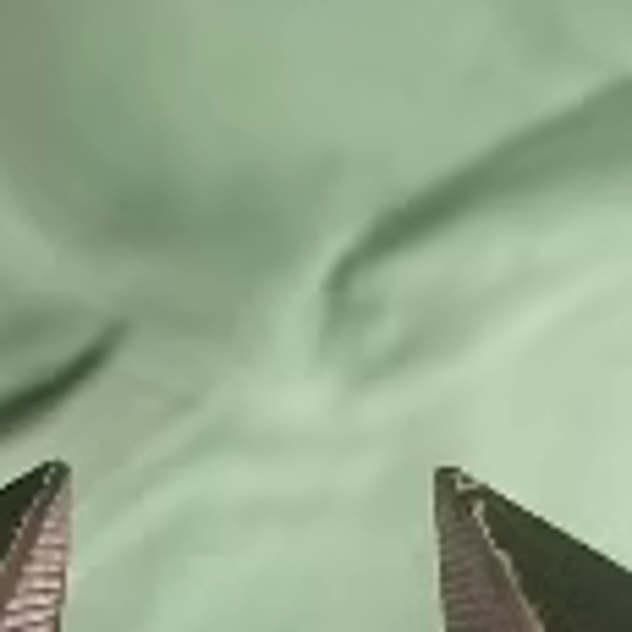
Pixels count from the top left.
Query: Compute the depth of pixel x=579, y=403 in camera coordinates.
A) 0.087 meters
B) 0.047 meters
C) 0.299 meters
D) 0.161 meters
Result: C
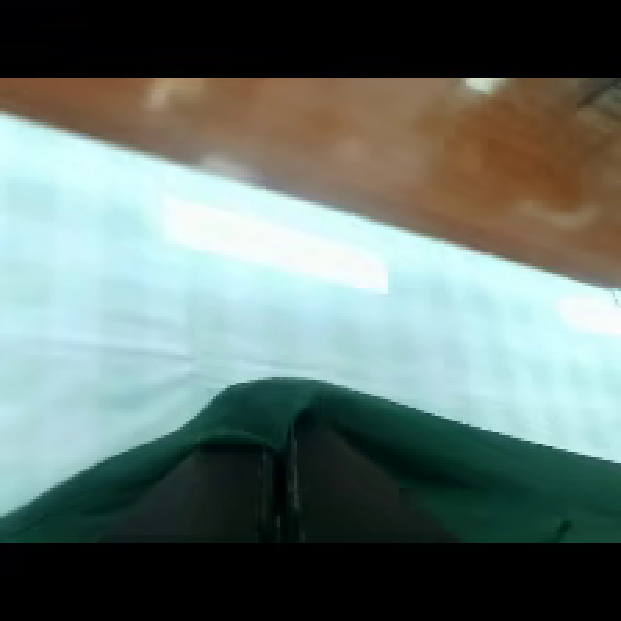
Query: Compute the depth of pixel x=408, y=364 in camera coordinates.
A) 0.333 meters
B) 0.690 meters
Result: B
